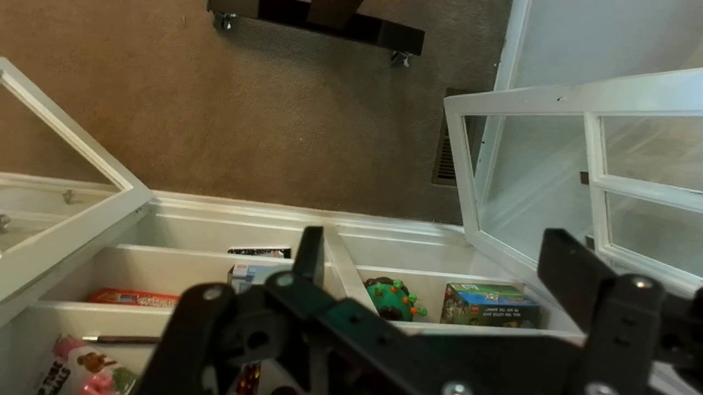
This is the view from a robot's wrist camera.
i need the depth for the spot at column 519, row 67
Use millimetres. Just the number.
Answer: 1259
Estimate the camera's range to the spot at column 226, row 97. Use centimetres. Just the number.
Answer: 123.9
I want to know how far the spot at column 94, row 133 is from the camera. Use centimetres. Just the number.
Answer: 120.4
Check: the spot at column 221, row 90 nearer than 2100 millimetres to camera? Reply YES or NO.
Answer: YES.
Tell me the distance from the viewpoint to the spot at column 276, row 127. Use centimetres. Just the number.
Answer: 128.6
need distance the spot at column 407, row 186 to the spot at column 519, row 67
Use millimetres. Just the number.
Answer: 517
